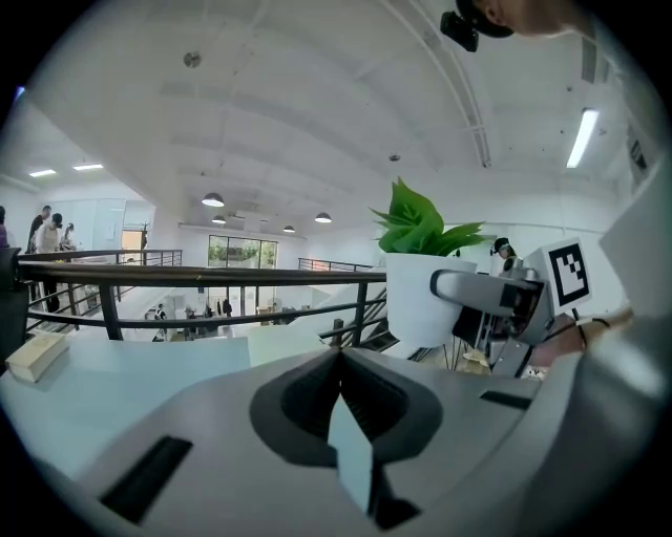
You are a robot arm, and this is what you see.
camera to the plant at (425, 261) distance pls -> Roughly 12.9 centimeters.
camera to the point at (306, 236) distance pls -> Roughly 722.7 centimeters.
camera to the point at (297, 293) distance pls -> Roughly 731.4 centimeters.
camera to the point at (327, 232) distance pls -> Roughly 620.8 centimeters.
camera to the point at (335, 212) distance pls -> Roughly 574.7 centimeters.
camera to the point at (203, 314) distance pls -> Roughly 507.5 centimeters.
